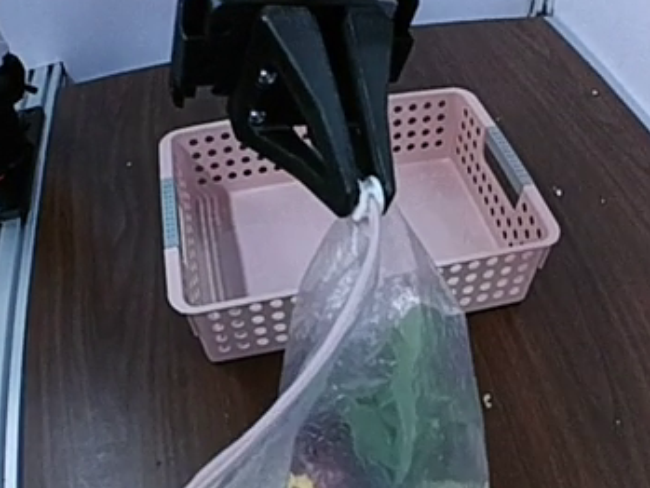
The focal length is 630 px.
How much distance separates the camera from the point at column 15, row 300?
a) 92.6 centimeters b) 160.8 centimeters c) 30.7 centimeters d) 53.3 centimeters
d) 53.3 centimeters
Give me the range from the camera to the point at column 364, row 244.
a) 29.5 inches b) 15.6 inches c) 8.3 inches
c) 8.3 inches
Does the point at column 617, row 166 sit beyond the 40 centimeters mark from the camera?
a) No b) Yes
b) Yes
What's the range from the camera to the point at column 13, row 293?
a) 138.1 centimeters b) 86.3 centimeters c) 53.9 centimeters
c) 53.9 centimeters
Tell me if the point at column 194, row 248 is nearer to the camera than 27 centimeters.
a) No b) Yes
a) No
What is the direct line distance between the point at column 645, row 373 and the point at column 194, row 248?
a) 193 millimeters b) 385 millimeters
b) 385 millimeters
